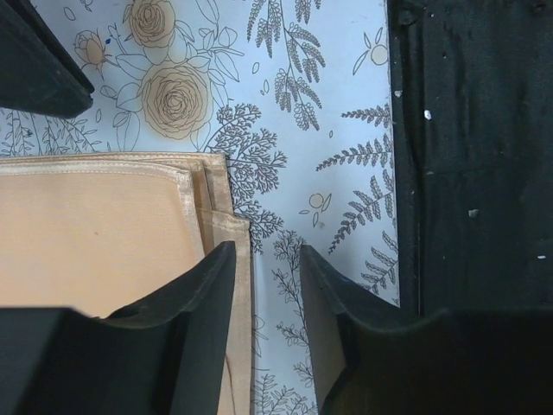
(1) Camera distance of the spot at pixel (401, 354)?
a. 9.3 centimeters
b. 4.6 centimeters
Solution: b.
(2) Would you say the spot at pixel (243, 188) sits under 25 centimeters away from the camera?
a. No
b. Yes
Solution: b.
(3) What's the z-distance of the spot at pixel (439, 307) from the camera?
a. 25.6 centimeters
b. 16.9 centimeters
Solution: b.
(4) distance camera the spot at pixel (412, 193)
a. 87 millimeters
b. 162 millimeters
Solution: b.
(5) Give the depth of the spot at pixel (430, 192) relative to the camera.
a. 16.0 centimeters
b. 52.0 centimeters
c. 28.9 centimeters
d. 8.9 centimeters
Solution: a.
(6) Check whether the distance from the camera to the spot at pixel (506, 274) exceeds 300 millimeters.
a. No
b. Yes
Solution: a.
